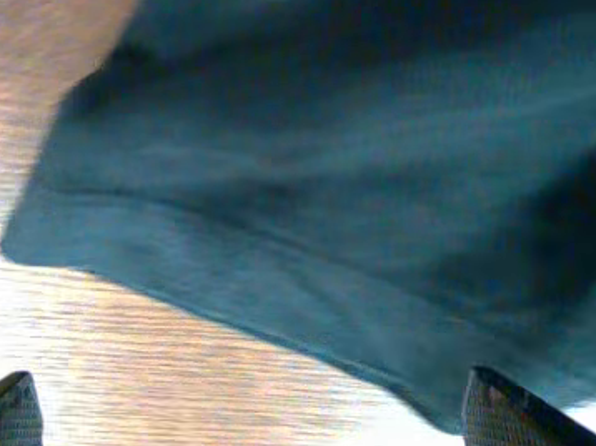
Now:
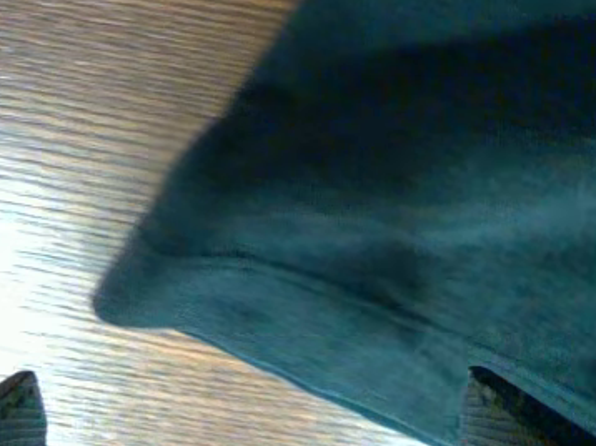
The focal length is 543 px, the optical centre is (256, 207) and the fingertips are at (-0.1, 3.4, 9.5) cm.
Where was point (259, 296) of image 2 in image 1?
[145, 231]
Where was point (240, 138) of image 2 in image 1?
[114, 92]
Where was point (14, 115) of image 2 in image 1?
out of view
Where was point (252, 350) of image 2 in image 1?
[144, 282]
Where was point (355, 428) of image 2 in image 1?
[243, 349]
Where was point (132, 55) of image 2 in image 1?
[16, 27]
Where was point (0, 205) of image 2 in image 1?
out of view
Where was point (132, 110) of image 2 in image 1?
[20, 75]
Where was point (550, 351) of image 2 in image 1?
[391, 262]
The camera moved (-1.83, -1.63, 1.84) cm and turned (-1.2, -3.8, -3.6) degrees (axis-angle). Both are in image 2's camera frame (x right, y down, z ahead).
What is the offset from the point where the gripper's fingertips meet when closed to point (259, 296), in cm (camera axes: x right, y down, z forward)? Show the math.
Match in image 1: (145, 231)
Lens distortion: small
Without the rotation = (145, 231) rotated by (1.2, 3.8, 3.6) degrees = (181, 214)
Disparity in y = 214 − 296 = -82 px
Pixels from centre = 214 − 207 = 7 px
Depth = (focal length × move down − pixels from centre × move ahead) ÷ disparity = (543 × (-1.63) − 7 × 1.84) ÷ (-82) = (-885.09 − 12.88) ÷ (-82) = -897.97 ÷ (-82) = 11.0 cm
Right of the camera = (x − centre x) × depth ÷ focal length = (259 − 256) × 11.0 ÷ 543 = 0.1 cm
Down from the camera = (y − centre y) × depth ÷ focal length = (296 − 207) × 11.0 ÷ 543 = 1.8 cm
From the fingertips = (right, down, depth) − fingertips = (0.1, 1.8, 11.0) − (-0.1, 3.4, 9.5) = (0.2, -1.6, 1.5) cm
Between the fingers? no
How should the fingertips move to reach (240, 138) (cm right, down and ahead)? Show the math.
Match in image 1: (114, 92)
Lens distortion: small
Without the rotation = (114, 92) rotated by (1.2, 3.8, 3.6) degrees = (159, 74)
Disparity in x = 159 − 240 = -81 px
Pixels from centre = 159 − 256 = -97 px
Depth = (focal length × move right − pixels from centre × move ahead) ÷ disparity = (543 × (-1.83) − (-97) × 1.84) ÷ (-81) = (-993.69 − (-178.48)) ÷ (-81) = -815.21 ÷ (-81) = 10.1 cm
Right of the camera = (x − centre x) × depth ÷ focal length = (240 − 256) × 10.1 ÷ 543 = -0.3 cm
Down from the camera = (y − centre y) × depth ÷ focal length = (138 − 207) × 10.1 ÷ 543 = -1.3 cm
From the fingertips = (right, down, depth) − fingertips = (-0.3, -1.3, 10.1) − (-0.1, 3.4, 9.5) = (-0.2, -4.7, 0.6) cm
Between the fingers? no
